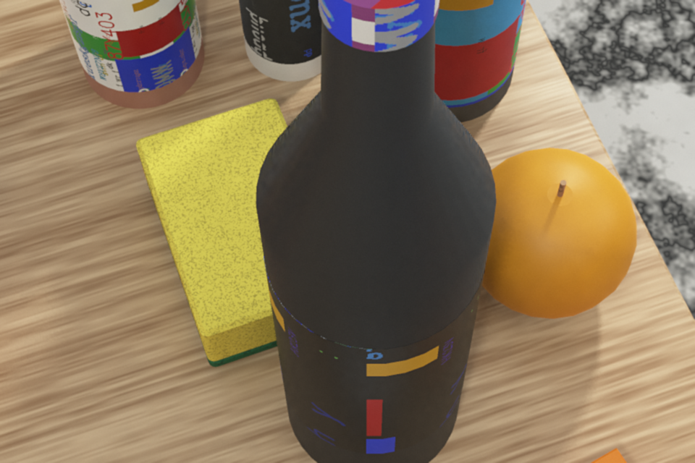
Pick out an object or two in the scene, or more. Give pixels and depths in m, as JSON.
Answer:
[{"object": "sponge", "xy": [217, 223], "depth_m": 0.573}]

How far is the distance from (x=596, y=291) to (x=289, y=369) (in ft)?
0.475

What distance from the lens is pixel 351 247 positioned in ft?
1.245

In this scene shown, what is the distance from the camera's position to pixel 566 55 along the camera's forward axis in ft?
4.871

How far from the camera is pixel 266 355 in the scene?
0.585m

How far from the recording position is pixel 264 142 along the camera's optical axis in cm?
59.2

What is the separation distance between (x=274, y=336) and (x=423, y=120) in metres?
0.240

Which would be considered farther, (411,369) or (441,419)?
(441,419)

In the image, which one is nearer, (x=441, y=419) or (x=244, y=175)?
(x=441, y=419)

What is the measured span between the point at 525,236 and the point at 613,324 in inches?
3.14

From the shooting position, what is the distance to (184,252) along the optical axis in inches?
22.32

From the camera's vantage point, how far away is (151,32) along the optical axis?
1.957ft

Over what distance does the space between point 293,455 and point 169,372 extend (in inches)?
2.69

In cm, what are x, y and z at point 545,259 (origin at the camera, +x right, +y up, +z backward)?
(8.2, -1.2, -53.8)

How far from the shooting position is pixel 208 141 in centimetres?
59.3

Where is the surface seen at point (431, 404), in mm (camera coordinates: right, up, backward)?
(32, -65, -490)

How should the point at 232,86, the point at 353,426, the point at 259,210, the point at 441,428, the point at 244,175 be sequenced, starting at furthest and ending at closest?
1. the point at 232,86
2. the point at 244,175
3. the point at 441,428
4. the point at 353,426
5. the point at 259,210

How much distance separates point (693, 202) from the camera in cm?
139.4
